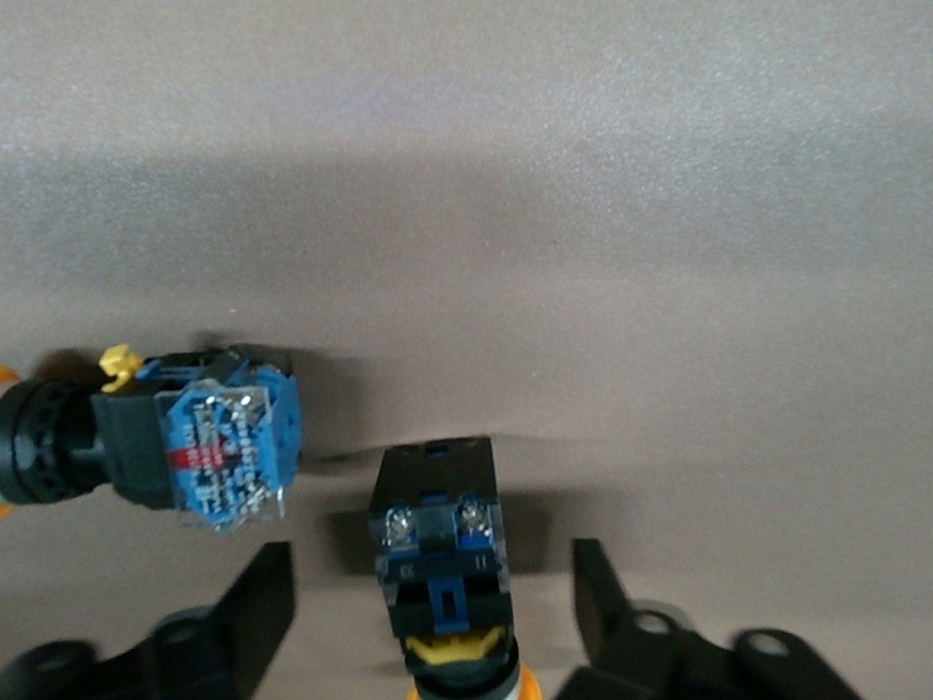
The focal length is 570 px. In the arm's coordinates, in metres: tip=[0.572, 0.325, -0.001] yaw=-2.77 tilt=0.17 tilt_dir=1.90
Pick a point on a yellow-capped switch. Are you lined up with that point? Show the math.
Yellow-capped switch: at (445, 563)
Going straight down, the gripper lands at: (432, 557)
Error right in the picture ~ 0.005 m
Error up in the picture ~ 0.022 m
Picture right, in the arm's axes = (cos(yaw), sin(yaw)) = (cos(-2.77), sin(-2.77)) = (-0.932, -0.363)
Picture up, in the arm's axes = (-sin(yaw), cos(yaw)) = (0.363, -0.932)
Move = error right * picture right + error up * picture up = 0.005 * (-0.932, -0.363) + 0.022 * (0.363, -0.932) = (0.003, -0.022) m
Target = tip + move = (0.572, 0.325) + (0.003, -0.022) = (0.575, 0.303) m
Distance to move = sqrt(0.003**2 + (-0.022)**2) = 0.022 m
Lined up (within 0.02 m)? 0.022 >= 0.02, so no
